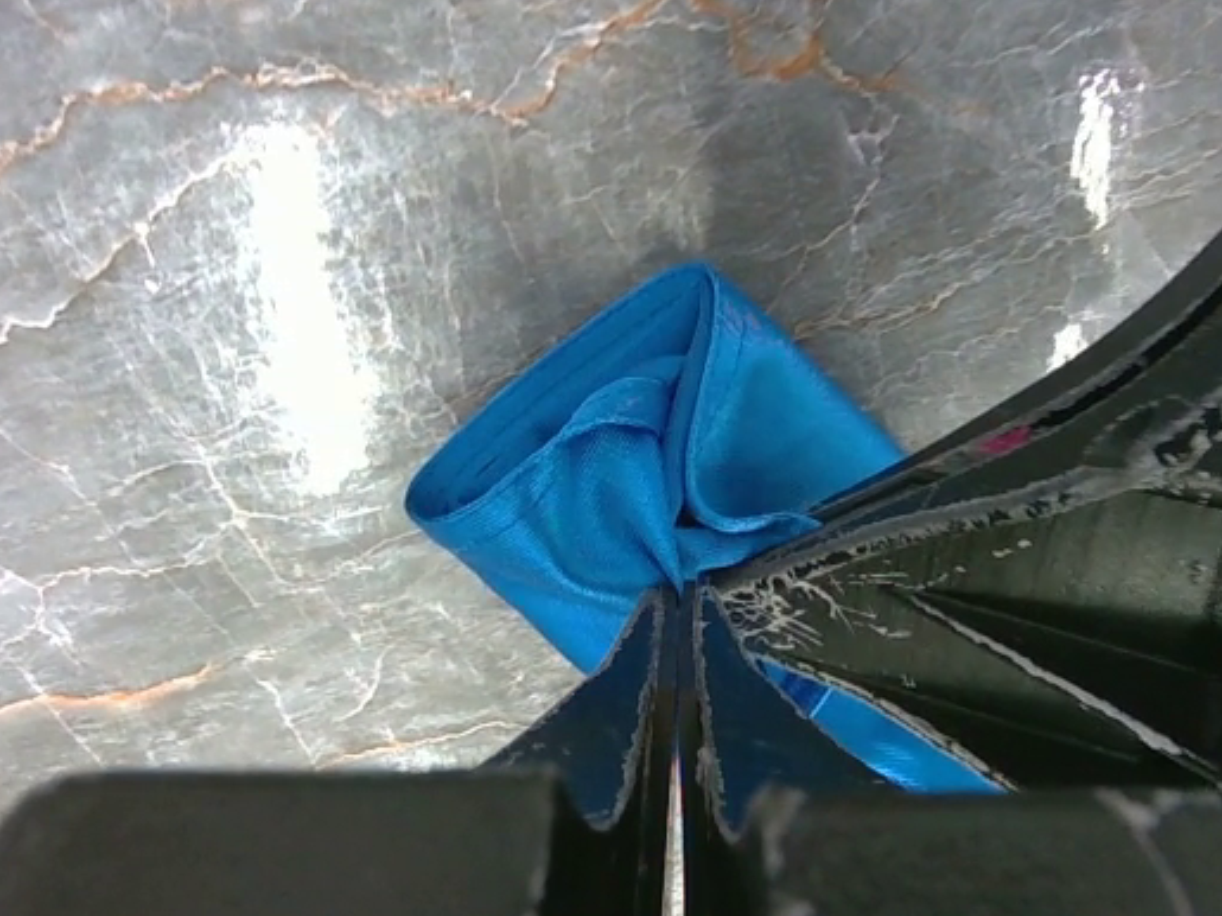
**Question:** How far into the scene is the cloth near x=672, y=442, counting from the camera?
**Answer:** approx. 15.4cm

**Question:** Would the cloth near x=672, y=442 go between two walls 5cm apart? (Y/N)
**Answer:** N

